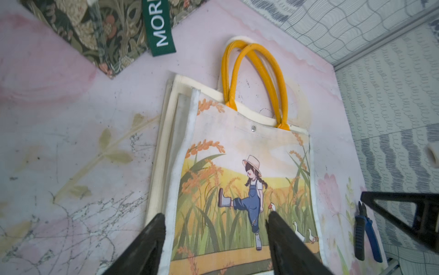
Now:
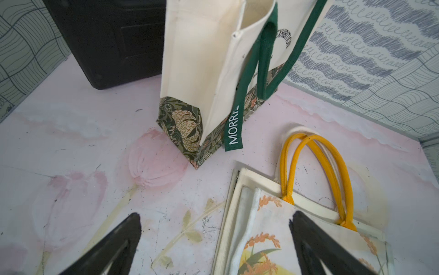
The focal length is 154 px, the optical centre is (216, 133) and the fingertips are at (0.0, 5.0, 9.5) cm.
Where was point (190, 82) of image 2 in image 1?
out of view
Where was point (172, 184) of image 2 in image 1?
[72, 97]
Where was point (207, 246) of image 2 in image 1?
[140, 166]
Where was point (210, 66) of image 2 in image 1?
out of view
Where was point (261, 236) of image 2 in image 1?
[204, 144]
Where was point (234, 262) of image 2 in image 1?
[174, 172]
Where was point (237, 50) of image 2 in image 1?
out of view
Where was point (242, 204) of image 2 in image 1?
[180, 112]
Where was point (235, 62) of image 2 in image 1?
out of view
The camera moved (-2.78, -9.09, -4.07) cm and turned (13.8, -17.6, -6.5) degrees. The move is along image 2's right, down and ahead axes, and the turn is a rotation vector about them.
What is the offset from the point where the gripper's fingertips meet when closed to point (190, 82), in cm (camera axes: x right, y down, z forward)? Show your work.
In image 1: out of view, so can't triangulate
Depth by eye ≈ 20.8 cm
Right of the camera ≈ -3.6 cm
Down from the camera ≈ -6.4 cm
Offset = (right, down, depth) − fingertips = (-3.6, -6.4, 20.8) − (0.0, 5.0, 9.5) = (-3.6, -11.4, 11.3) cm
Would closing now pinch that exact spot? no
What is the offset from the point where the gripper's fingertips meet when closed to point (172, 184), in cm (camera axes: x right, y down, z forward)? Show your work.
In image 1: (72, 97)
Lens distortion: small, but non-square pixels can throw off triangulation
Depth by eye ≈ 28.0 cm
Right of the camera ≈ -7.9 cm
Down from the camera ≈ 8.6 cm
Offset = (right, down, depth) − fingertips = (-7.9, 8.6, 28.0) − (0.0, 5.0, 9.5) = (-7.9, 3.6, 18.5) cm
Would closing now pinch that exact spot? no
